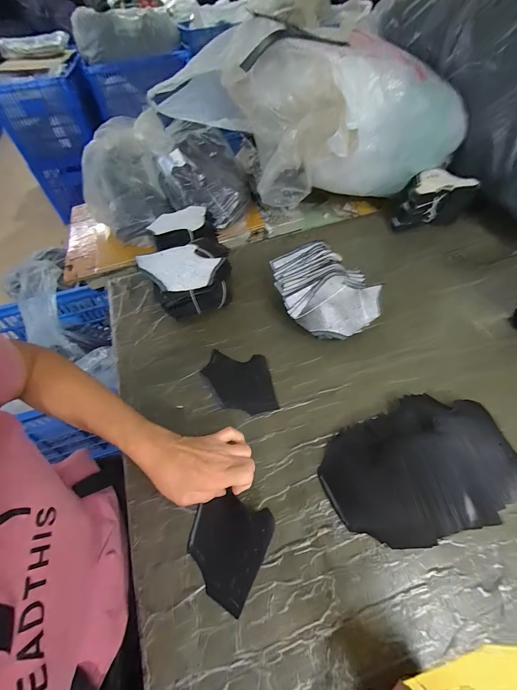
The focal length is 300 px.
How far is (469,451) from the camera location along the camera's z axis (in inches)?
13.92

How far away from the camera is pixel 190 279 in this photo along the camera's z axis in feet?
1.575

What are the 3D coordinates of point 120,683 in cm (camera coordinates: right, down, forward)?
(-15.0, 36.9, 33.2)

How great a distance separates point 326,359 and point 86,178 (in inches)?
27.84

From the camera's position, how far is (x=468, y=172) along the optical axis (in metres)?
0.672

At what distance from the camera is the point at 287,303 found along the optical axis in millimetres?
510

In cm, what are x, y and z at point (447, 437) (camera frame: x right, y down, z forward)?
(22.5, 11.0, 36.3)

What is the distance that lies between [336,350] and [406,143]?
0.423 meters

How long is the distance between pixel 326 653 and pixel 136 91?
2.421 m

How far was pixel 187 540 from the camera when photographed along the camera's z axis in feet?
1.181

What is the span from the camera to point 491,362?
0.492 meters

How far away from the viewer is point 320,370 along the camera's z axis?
49.7cm

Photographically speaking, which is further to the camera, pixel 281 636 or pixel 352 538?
pixel 352 538

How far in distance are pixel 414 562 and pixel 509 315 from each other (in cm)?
45.2

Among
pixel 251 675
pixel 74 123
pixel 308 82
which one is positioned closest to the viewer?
pixel 251 675

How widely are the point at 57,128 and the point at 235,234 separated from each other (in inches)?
72.98

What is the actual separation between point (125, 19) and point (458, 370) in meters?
2.387

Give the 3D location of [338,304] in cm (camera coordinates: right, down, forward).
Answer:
(13.0, -6.6, 49.5)

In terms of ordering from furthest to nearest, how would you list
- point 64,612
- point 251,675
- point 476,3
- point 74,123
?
point 74,123 → point 476,3 → point 251,675 → point 64,612

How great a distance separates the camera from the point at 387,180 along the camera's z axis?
64.3 centimetres

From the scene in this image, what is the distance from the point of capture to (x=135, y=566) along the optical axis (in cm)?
34.6

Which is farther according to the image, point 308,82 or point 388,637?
point 308,82

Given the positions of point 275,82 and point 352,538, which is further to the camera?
point 275,82
